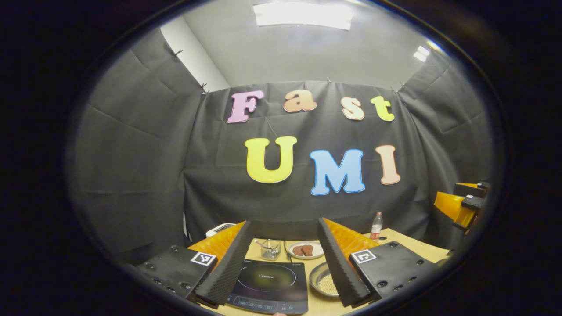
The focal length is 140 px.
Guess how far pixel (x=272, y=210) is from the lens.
847 millimetres
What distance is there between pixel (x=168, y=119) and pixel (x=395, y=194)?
1795 millimetres
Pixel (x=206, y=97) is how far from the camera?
1178 millimetres
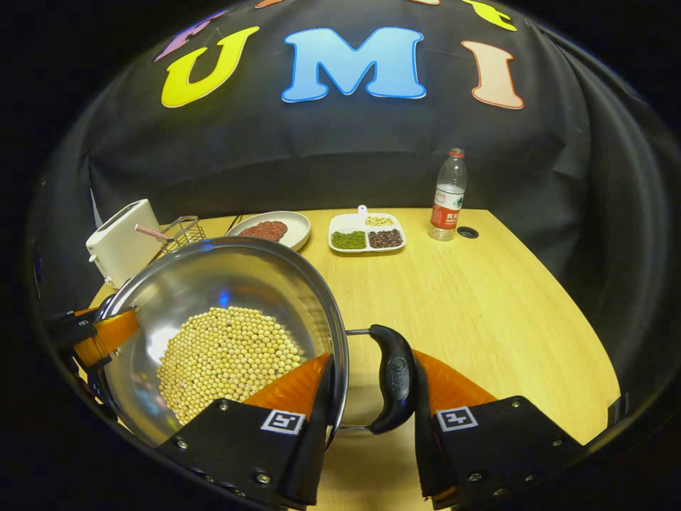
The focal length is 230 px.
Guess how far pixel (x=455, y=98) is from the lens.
389 millimetres
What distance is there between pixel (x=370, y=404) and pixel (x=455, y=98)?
723 millimetres
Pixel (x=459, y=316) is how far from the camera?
301 millimetres
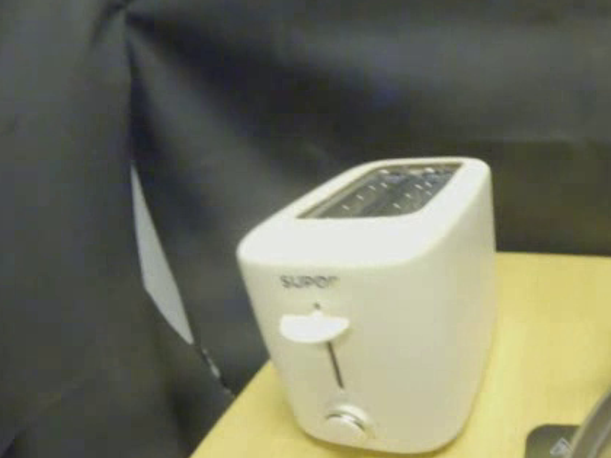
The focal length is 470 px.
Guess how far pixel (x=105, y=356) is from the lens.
588 millimetres
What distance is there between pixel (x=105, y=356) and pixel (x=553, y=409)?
562 millimetres
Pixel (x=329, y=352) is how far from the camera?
247 millimetres
